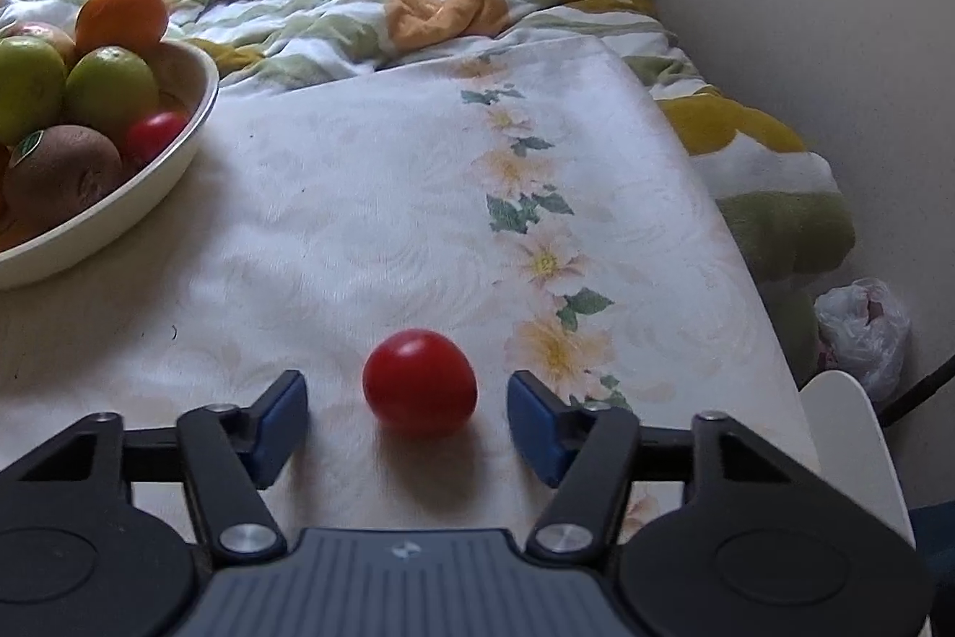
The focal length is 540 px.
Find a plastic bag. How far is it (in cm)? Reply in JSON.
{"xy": [863, 321], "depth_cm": 46.3}
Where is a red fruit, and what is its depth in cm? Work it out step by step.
Location: (418, 383)
Edges: (363, 388), (475, 377)
Apparent size = √((475 - 363)² + (388 - 377)²) = 113 px
True size ≈ 2.8 cm
Distance = focal length · true size / apparent size = 540 · 2.8 / 113 = 13.4 cm
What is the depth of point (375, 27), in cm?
68.5
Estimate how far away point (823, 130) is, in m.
0.58
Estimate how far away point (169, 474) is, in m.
0.08
